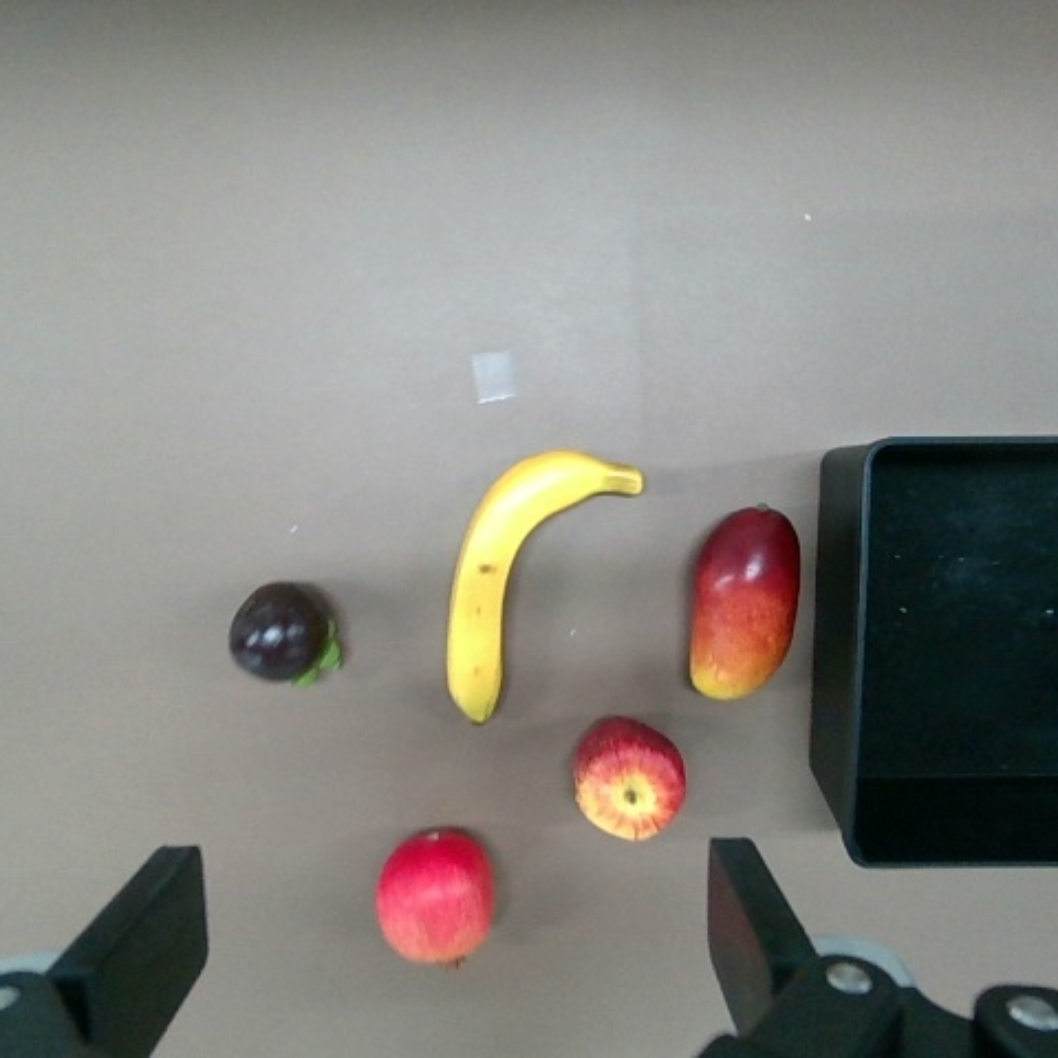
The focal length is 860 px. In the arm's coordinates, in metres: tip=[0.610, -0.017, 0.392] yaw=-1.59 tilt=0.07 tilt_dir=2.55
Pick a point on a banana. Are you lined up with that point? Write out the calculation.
Banana: at (483, 574)
Spot straight below the gripper: (523, 544)
Error right in the image ≈ -0.024 m
Error up in the image ≈ -0.012 m
Image right, in the arm's axes = (cos(yaw), sin(yaw)) = (cos(-1.59), sin(-1.59)) = (-0.019, -1.000)
Image up, in the arm's axes = (-sin(yaw), cos(yaw)) = (1.000, -0.019)
Move = error right × image right + error up × image up = -0.024 × (-0.019, -1.000) + (-0.012) × (1.000, -0.019) = (-0.012, 0.024) m
New position = tip + move = (0.610, -0.017) + (-0.012, 0.024) = (0.598, 0.007) m
Distance to move = √((-0.012)² + 0.024²) = 0.027 m
Lined up (within 0.02 m)? 0.027 ≥ 0.02, so no
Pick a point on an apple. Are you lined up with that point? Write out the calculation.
Apple: at (633, 779)
Spot straight below the gripper: (523, 544)
Error right in the image ≈ 0.066 m
Error up in the image ≈ -0.133 m
Image right, in the arm's axes = (cos(yaw), sin(yaw)) = (cos(-1.59), sin(-1.59)) = (-0.019, -1.000)
Image up, in the arm's axes = (-sin(yaw), cos(yaw)) = (1.000, -0.019)
Move = error right × image right + error up × image up = 0.066 × (-0.019, -1.000) + (-0.133) × (1.000, -0.019) = (-0.134, -0.063) m
New position = tip + move = (0.610, -0.017) + (-0.134, -0.063) = (0.476, -0.080) m
Distance to move = √((-0.134)² + (-0.063)²) = 0.148 m
Lined up (within 0.02 m)? 0.148 ≥ 0.02, so no
